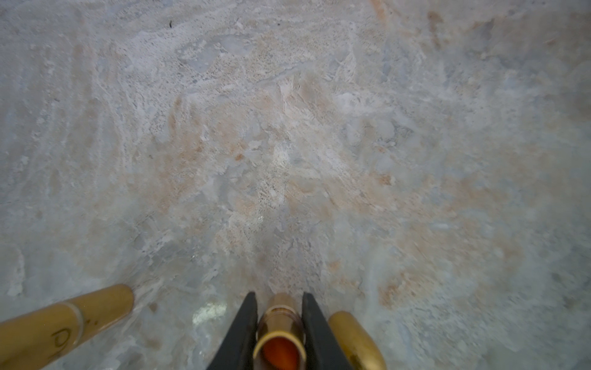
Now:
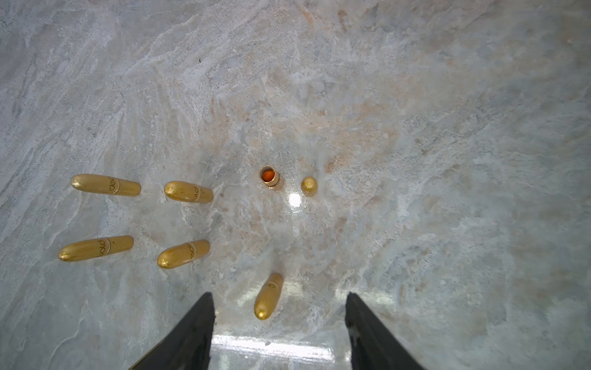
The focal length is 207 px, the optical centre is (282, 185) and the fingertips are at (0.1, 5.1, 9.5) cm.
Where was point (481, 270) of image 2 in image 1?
out of view
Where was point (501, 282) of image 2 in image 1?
out of view
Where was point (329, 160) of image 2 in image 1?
[390, 280]
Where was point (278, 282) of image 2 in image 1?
out of view
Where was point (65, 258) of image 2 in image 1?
out of view
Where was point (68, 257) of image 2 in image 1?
out of view
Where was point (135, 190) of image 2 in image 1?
out of view
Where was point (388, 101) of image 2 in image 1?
[505, 188]
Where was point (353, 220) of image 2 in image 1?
out of view
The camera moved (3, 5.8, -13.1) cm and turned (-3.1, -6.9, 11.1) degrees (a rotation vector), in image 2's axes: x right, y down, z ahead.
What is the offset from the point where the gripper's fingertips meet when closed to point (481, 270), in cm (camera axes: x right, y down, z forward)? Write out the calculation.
In image 1: out of view, so can't triangulate
Depth by eye ≈ 21.2 cm
Right of the camera ≈ 20.5 cm
Down from the camera ≈ 8.2 cm
From the fingertips = (right, down, depth) − fingertips = (20.5, 8.2, 21.2) − (0.1, 5.1, 9.5) = (20.4, 3.1, 11.7) cm
If I closed now, would that point be between the fingertips? no
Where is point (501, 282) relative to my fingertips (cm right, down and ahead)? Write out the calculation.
In image 1: out of view, so can't triangulate
Depth by eye ≈ 20.9 cm
Right of the camera ≈ 22.2 cm
Down from the camera ≈ 9.1 cm
From the fingertips = (right, down, depth) − fingertips = (22.2, 9.1, 20.9) − (0.1, 5.1, 9.5) = (22.1, 4.0, 11.4) cm
If I closed now, would that point be between the fingertips? no
